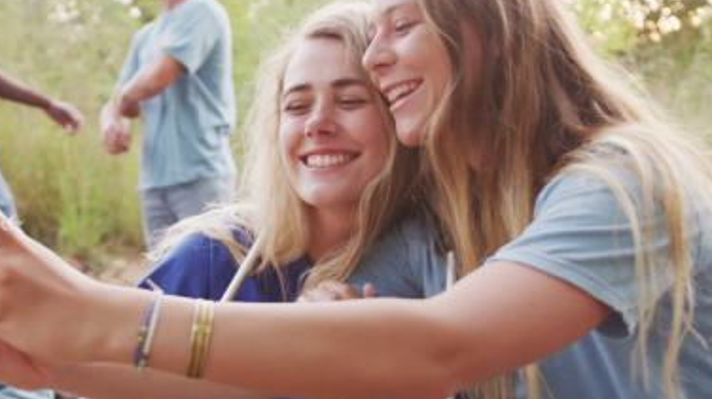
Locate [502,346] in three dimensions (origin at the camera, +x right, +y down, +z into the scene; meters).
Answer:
(0.16, 0.16, 1.43)

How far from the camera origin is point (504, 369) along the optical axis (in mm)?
1457

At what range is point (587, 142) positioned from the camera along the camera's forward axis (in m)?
1.72

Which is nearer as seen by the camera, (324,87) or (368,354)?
(368,354)

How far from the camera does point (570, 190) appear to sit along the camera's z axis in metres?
1.57

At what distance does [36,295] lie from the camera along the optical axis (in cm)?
134

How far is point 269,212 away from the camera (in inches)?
88.4

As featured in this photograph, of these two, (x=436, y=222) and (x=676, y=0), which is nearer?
(x=436, y=222)

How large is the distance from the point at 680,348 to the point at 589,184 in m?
0.29

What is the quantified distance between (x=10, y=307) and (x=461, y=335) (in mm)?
488

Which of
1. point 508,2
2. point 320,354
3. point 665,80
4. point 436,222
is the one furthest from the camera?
point 665,80

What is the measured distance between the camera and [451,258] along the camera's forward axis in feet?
6.28

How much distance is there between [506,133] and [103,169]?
6630 millimetres

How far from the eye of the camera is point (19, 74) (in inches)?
418

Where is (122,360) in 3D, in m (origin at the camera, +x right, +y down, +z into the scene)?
(-0.25, 0.17, 1.36)

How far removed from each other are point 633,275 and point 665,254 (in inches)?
3.1

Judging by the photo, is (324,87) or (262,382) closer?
(262,382)

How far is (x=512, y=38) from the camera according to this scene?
1.81 meters

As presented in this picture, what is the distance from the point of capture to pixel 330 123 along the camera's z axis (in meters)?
2.19

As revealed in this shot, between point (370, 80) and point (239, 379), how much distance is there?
905 millimetres

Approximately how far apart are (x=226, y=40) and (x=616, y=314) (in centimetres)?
340

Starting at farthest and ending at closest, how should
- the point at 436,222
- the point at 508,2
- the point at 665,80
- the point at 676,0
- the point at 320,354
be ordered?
the point at 676,0
the point at 665,80
the point at 436,222
the point at 508,2
the point at 320,354

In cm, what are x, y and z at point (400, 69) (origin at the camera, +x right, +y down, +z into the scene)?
(6, -19, 188)
